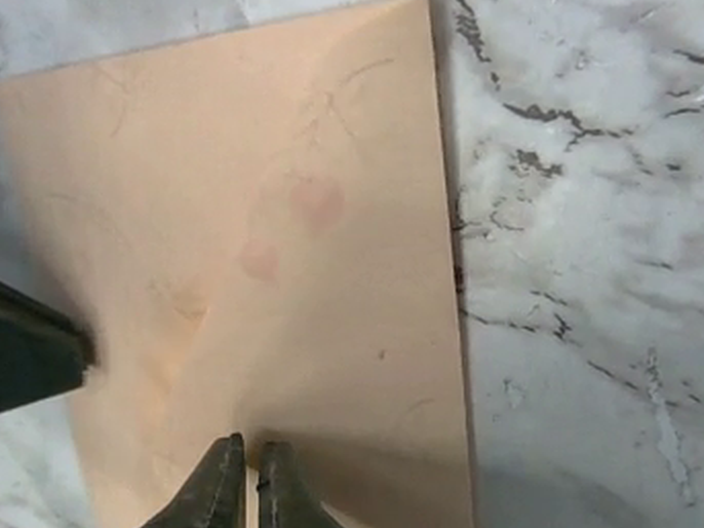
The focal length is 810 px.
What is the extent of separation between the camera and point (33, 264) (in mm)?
189

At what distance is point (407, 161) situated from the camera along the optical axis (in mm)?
128

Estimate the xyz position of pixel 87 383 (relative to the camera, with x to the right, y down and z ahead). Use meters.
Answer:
(-0.064, 0.028, 0.187)

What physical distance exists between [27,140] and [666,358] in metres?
0.138

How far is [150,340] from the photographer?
0.169m

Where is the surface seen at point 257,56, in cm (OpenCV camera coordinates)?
(-1.6, -3.4, 13.8)

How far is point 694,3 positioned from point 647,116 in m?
0.014

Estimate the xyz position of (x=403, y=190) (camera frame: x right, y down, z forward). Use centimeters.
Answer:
(0.8, -1.1, 12.9)

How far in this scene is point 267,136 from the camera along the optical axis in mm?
141

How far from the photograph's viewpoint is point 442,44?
120mm

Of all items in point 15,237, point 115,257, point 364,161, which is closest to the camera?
point 364,161

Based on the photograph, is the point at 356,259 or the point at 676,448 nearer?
the point at 676,448

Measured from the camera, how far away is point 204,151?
0.149 m

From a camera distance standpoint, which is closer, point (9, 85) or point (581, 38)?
point (581, 38)

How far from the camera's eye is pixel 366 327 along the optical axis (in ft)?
0.452

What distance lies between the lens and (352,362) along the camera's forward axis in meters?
0.141

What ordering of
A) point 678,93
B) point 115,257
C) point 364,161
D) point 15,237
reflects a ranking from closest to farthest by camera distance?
1. point 678,93
2. point 364,161
3. point 115,257
4. point 15,237

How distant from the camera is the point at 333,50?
130 mm

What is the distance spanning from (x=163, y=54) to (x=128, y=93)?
0.012 m

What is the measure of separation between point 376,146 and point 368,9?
0.066 ft

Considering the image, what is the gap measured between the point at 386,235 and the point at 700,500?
6.1 centimetres

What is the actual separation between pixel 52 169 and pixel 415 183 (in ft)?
0.296

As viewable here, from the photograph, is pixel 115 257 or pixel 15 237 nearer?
pixel 115 257
